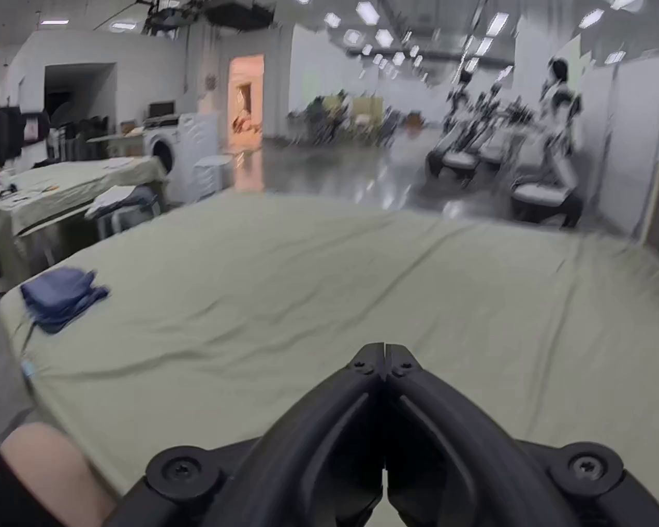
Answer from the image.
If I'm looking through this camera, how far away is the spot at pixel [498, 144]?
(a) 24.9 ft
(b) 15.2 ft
b
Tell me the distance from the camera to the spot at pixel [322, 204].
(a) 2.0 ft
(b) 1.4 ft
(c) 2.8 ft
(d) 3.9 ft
d
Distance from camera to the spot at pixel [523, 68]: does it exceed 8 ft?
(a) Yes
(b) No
a
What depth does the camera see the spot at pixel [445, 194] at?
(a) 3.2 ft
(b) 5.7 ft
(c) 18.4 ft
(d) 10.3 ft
d
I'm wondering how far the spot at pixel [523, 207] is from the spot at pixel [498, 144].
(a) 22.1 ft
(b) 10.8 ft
b
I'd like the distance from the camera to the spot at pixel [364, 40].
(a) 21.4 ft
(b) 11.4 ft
a
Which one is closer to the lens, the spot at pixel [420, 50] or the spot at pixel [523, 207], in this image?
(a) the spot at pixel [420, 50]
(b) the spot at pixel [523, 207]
b
